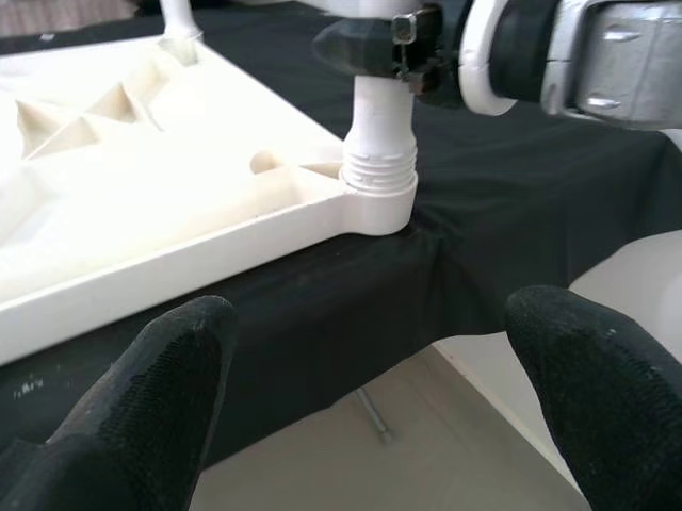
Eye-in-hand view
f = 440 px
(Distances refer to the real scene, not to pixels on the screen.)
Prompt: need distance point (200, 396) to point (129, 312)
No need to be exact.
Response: 19 centimetres

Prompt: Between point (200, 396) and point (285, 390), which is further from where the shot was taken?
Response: Point (285, 390)

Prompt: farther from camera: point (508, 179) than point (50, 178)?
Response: Yes

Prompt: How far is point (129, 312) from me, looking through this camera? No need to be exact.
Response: 24 centimetres

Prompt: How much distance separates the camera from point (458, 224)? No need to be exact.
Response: 35 centimetres

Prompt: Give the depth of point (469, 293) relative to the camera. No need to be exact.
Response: 37 centimetres

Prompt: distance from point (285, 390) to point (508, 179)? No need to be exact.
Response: 26 centimetres

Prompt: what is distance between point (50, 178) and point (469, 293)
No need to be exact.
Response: 34 centimetres

